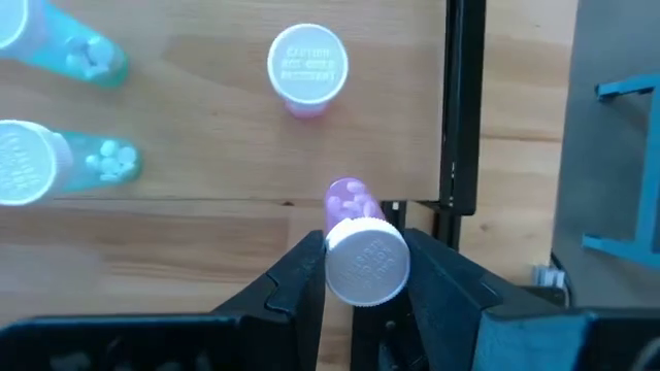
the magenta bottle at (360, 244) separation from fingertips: 1.5 cm.
